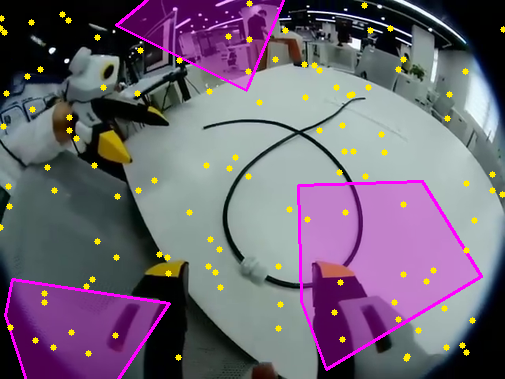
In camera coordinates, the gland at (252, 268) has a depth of 18 cm.
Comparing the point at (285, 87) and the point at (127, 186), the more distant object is the point at (285, 87).
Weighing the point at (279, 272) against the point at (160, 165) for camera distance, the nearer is the point at (279, 272).
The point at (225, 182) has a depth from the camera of 27 cm.
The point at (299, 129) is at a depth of 34 cm.
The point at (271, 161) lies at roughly 29 cm from the camera.
